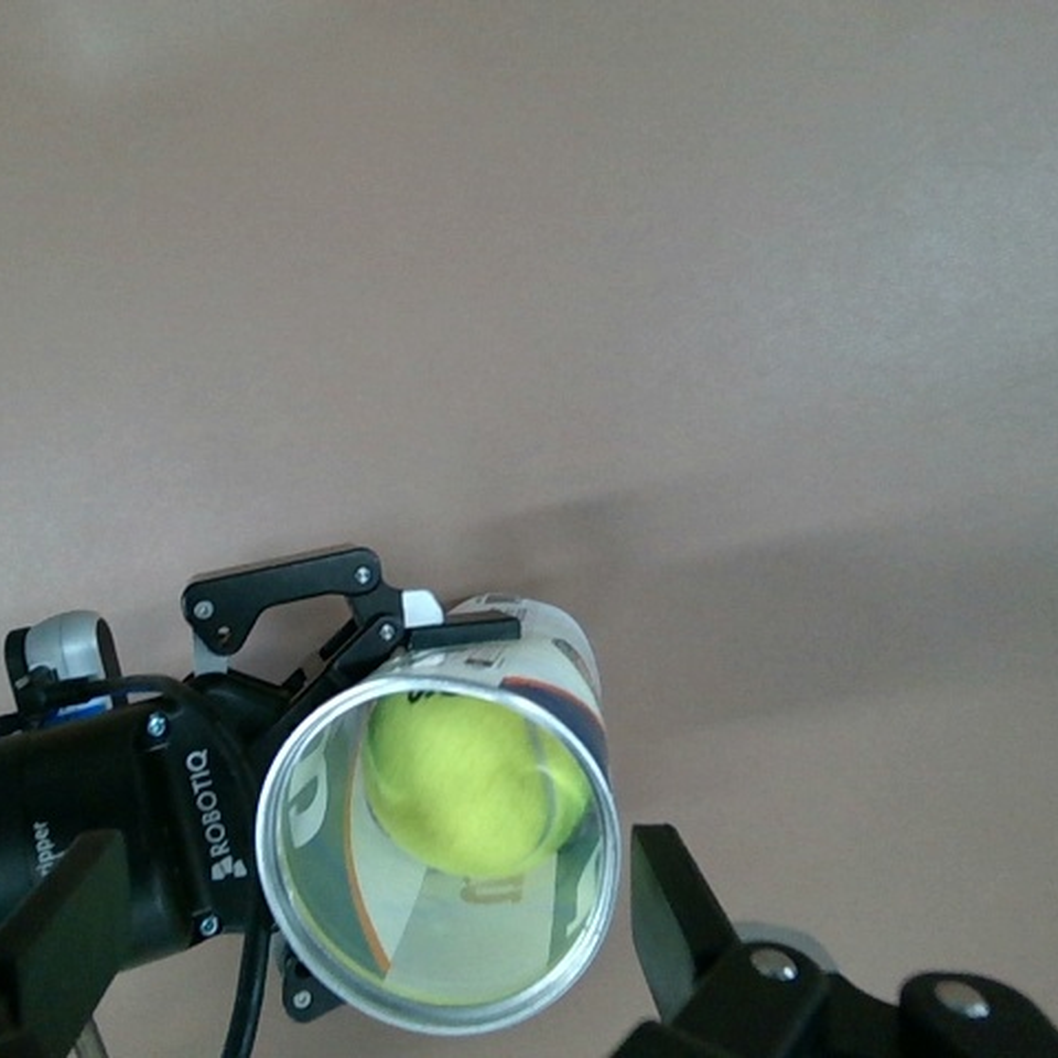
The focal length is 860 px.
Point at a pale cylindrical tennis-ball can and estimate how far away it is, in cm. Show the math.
Location: (444, 948)
Edges: (257, 845), (610, 795)
Size in pixels = sqrt((610 - 257)^2 + (845 - 795)^2) = 357 px
Physical size: about 8.7 cm
Depth = focal length * physical size / size in pixels = 860 * 8.7 / 357 = 21.0 cm
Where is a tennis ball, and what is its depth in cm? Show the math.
Location: (472, 787)
Edges: (366, 735), (569, 836)
Size in pixels = sqrt((569 - 366)^2 + (836 - 735)^2) = 227 px
Physical size: about 6.3 cm
Depth = focal length * physical size / size in pixels = 860 * 6.3 / 227 = 23.9 cm
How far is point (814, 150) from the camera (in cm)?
35.5
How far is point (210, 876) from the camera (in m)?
0.22
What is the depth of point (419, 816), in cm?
24.1
